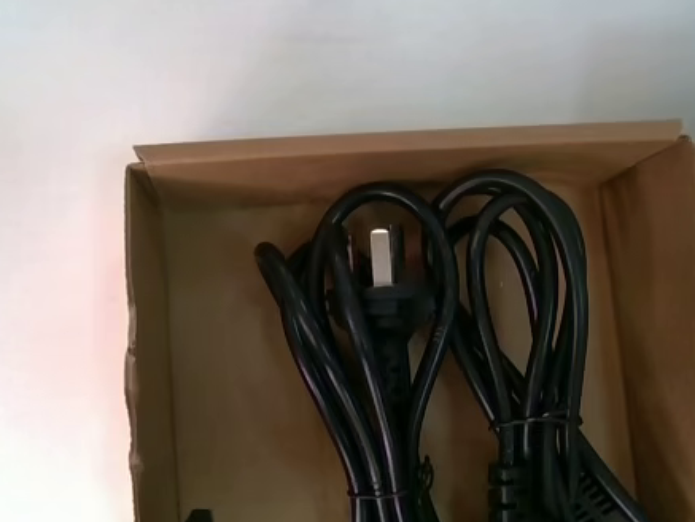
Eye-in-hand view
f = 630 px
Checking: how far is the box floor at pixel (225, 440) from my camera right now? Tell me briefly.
21.5 centimeters.
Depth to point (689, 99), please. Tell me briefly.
I'd estimate 26.7 centimeters.
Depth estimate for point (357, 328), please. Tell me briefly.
Estimated at 18.8 centimeters.
